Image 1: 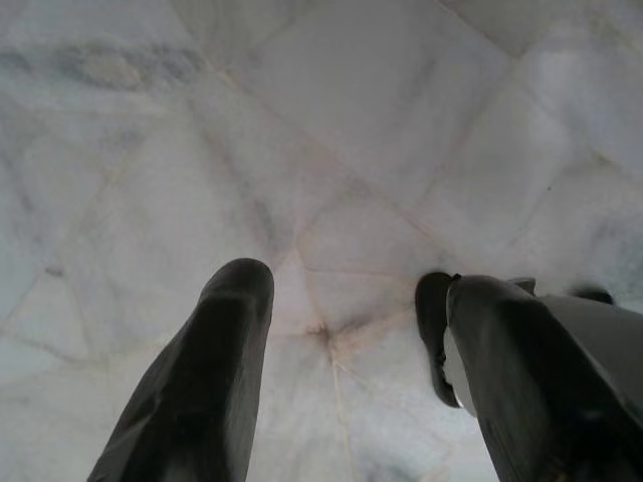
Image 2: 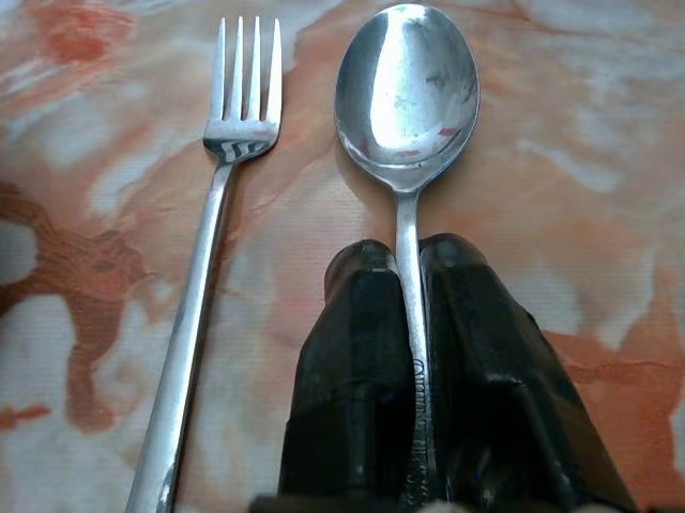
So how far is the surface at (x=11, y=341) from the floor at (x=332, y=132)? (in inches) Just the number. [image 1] 26.0
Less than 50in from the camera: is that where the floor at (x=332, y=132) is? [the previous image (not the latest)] Yes
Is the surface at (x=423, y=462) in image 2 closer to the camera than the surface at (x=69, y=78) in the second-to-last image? Yes
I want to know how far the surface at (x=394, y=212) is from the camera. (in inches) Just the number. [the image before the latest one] 25.7
